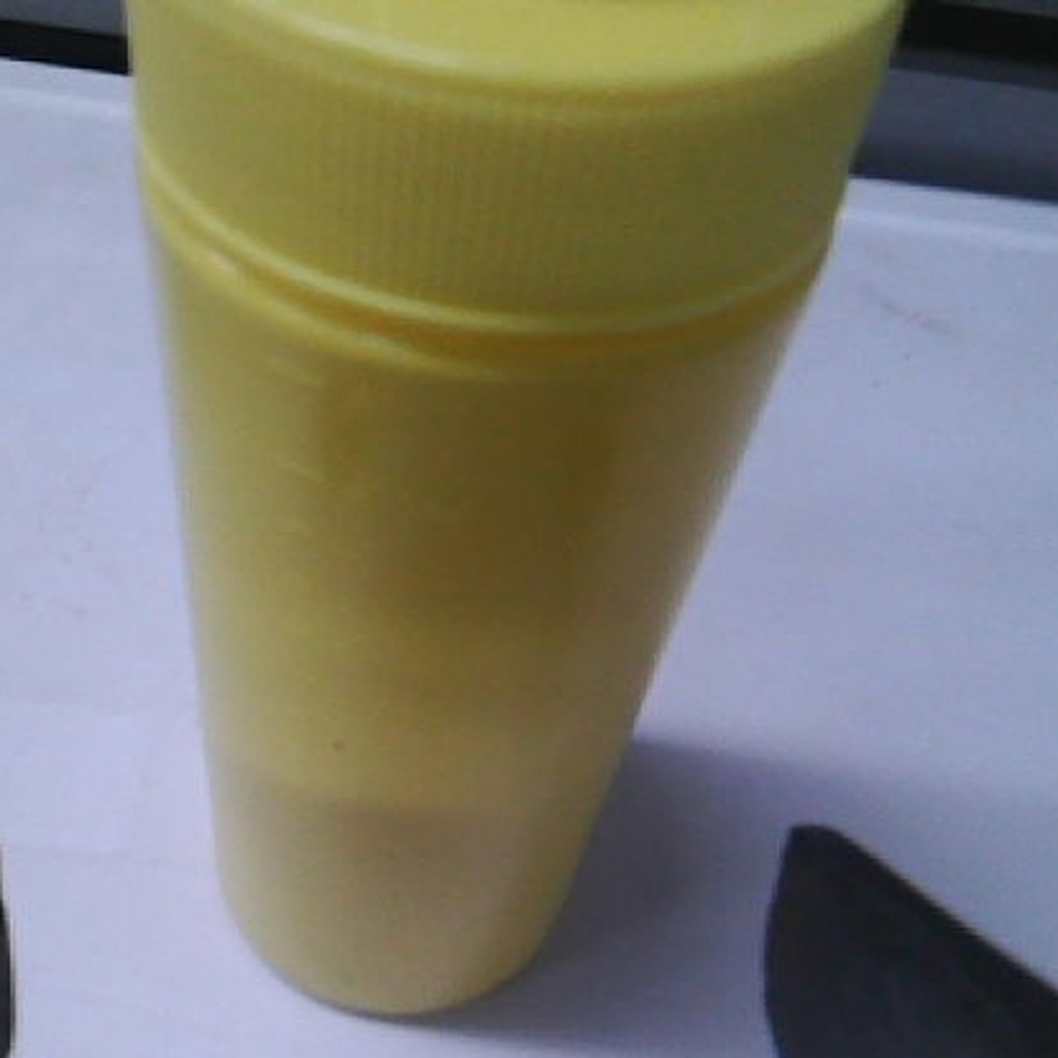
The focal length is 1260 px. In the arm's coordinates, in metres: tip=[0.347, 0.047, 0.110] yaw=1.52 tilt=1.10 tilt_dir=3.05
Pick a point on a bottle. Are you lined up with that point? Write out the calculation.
Bottle: pixel (463, 512)
Spot straight below the gripper: below the image
Error right in the image ≈ 0.003 m
Error up in the image ≈ 0.028 m
Image right, in the arm's axes = (cos(yaw), sin(yaw)) = (cos(1.52), sin(1.52)) = (0.051, 0.999)
Image up, in the arm's axes = (-sin(yaw), cos(yaw)) = (-0.999, 0.051)
Move = error right × image right + error up × image up = 0.003 × (0.051, 0.999) + 0.028 × (-0.999, 0.051) = (-0.028, 0.004) m
Target = tip + move = (0.347, 0.047) + (-0.028, 0.004) = (0.319, 0.051) m
Length of the move = √((-0.028)² + 0.004²) = 0.028 m
Lined up (within 0.02 m)? 0.028 ≥ 0.02, so no
